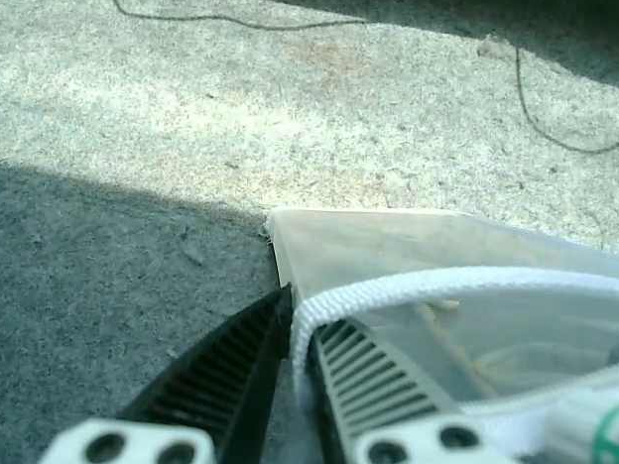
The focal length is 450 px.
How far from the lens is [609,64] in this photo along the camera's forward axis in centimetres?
34.8

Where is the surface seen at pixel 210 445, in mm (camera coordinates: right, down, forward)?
(-16, 35, 73)

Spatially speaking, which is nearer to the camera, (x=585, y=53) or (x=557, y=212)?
(x=557, y=212)

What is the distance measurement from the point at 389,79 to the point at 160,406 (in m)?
0.304

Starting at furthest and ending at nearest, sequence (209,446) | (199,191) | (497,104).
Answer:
(497,104) > (199,191) > (209,446)

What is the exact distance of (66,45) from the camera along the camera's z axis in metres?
0.332

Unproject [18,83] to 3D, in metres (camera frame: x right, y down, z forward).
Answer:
(-0.210, -0.107, 0.323)

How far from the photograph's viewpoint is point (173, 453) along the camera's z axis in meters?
0.072

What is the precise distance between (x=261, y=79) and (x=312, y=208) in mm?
105

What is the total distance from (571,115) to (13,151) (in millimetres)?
404

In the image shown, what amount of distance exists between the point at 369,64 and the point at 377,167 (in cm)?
8.1

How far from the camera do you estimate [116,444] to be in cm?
7.4

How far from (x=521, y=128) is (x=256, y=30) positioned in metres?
0.210

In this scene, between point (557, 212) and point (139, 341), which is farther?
point (557, 212)

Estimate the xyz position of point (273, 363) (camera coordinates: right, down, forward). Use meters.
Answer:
(-0.009, 0.034, 0.115)

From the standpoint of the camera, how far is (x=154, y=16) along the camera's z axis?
33.9 cm

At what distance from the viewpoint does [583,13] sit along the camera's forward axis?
35.6 cm

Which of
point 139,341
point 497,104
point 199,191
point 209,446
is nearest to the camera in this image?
point 209,446

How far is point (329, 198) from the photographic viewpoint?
0.314m

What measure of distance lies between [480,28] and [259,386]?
345mm

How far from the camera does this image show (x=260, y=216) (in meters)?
0.310

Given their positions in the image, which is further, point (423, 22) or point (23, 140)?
point (423, 22)

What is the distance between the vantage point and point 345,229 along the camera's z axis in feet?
0.995
